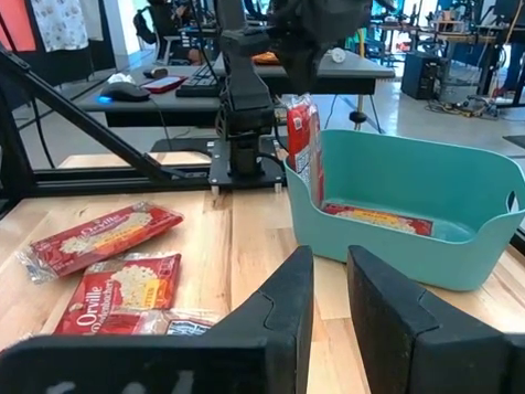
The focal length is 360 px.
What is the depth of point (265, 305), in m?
0.069
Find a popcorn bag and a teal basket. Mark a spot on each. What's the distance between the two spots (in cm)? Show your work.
Popcorn bag: pixel (55, 256), depth ≈ 41.5 cm
Teal basket: pixel (454, 185), depth ≈ 51.2 cm
Difference across the image ≈ 51.6 cm
Depth difference = 51.2 − 41.5 = 9.7 cm
Total distance = √(difference across the image² + depth difference²) = √(51.6² + 9.7²) = 52.5 cm
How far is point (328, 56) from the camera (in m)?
1.015
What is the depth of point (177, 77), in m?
1.030
